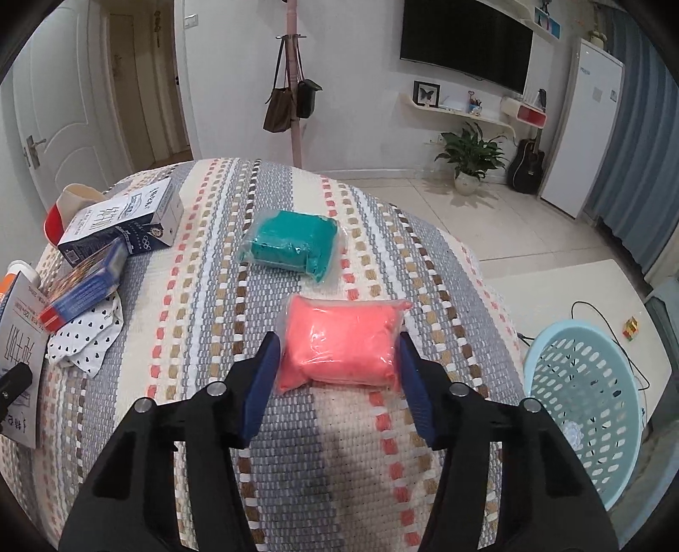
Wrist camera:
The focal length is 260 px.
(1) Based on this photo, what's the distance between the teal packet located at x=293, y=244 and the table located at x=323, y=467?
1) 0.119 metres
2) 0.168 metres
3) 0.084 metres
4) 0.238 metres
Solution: 1
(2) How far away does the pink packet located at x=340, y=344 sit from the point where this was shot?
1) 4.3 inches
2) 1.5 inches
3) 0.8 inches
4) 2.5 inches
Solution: 1
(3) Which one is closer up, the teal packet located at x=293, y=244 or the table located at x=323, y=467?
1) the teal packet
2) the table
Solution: 2
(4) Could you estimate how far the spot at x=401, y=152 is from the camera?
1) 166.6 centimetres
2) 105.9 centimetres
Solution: 1
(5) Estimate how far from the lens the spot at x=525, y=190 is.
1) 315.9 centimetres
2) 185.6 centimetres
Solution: 2
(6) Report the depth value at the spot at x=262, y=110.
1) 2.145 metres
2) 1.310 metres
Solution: 2
